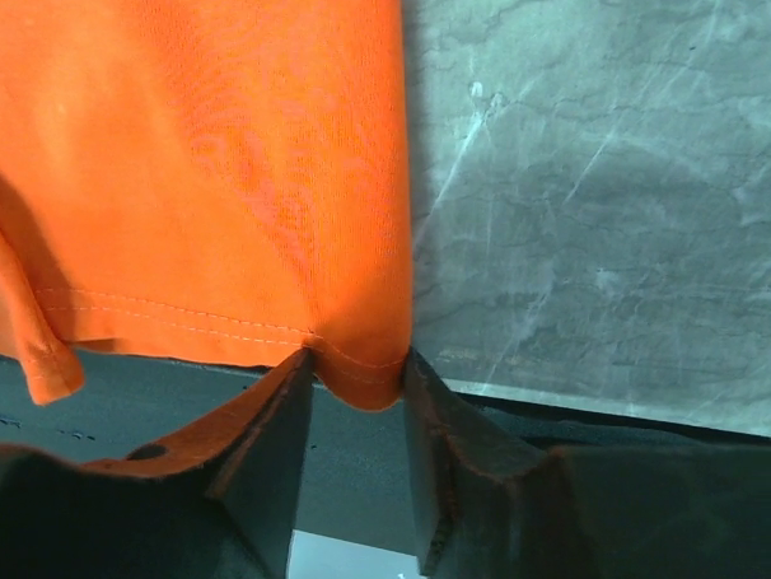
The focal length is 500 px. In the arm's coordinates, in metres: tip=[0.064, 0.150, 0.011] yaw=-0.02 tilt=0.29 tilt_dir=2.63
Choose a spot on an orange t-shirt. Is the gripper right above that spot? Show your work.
Orange t-shirt: pixel (211, 152)
Going straight down, the gripper lands at: (355, 363)
Gap right in the picture ≈ -0.033 m
Gap up in the picture ≈ 0.062 m
Picture right, in the arm's axes = (cos(yaw), sin(yaw)) = (cos(-0.02), sin(-0.02)) = (1.000, -0.020)
Picture up, in the arm's axes = (-sin(yaw), cos(yaw)) = (0.020, 1.000)
Move = gap right · picture right + gap up · picture up = -0.033 · (1.000, -0.020) + 0.062 · (0.020, 1.000) = (-0.032, 0.063) m
Goal = tip + move = (0.064, 0.150) + (-0.032, 0.063) = (0.032, 0.213) m
Length of the move = √((-0.032)² + 0.063²) = 0.071 m
Lined up (within 0.02 m)? 0.071 ≥ 0.02, so no
